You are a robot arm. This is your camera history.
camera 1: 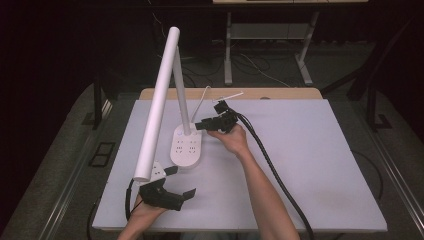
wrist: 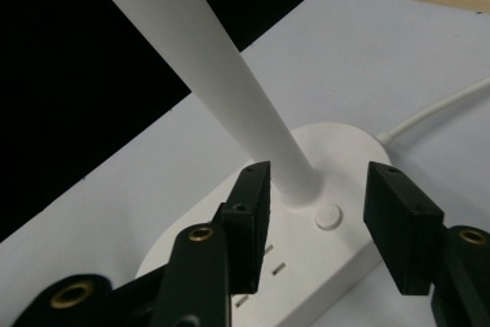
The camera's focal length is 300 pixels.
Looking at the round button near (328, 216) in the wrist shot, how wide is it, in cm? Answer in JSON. {"estimate_cm": 1.4}
